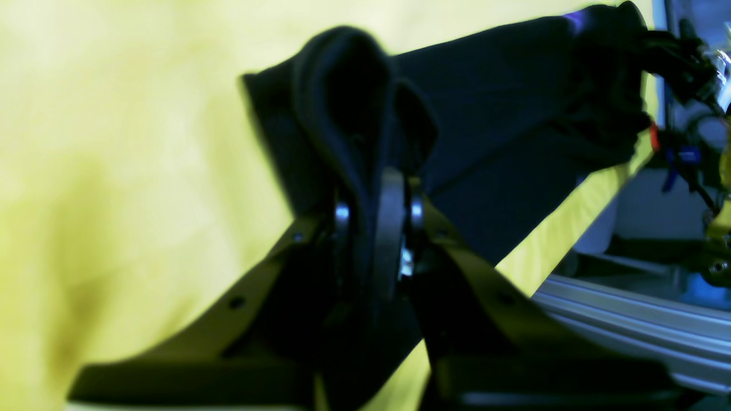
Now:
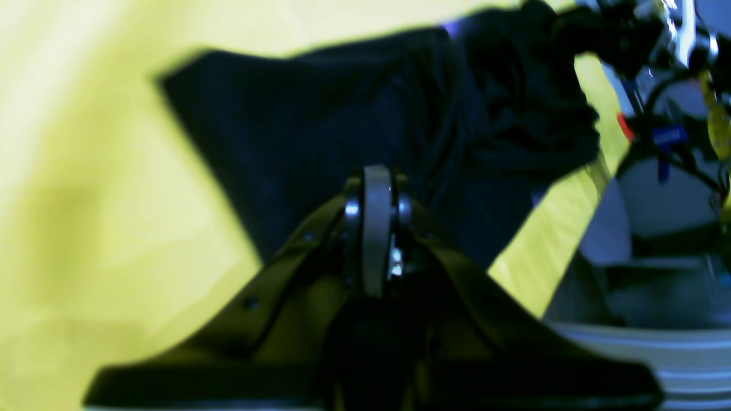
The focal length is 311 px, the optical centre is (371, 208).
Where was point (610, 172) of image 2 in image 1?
[630, 173]
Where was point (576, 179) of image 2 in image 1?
[607, 174]
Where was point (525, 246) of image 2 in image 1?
[558, 217]
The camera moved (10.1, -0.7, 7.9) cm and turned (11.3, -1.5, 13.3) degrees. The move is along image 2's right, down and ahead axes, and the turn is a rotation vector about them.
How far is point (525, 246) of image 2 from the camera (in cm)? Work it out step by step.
Same point in image 1: (558, 217)
Lens distortion: small
Corrected for the turn = (558, 217) rotated by (-11.3, 1.5, -13.3) degrees = (576, 234)
Parallax in x = 576 - 525 = 51 px
Pixels from centre = 576 - 371 = 205 px
Depth = (focal length · move right - pixels from centre · move ahead) / parallax = (311 · 10.1 - 205 · 7.9) / 51 = (3141.1 - 1619.5) / 51 = 1521.6 / 51 = 29.8 cm
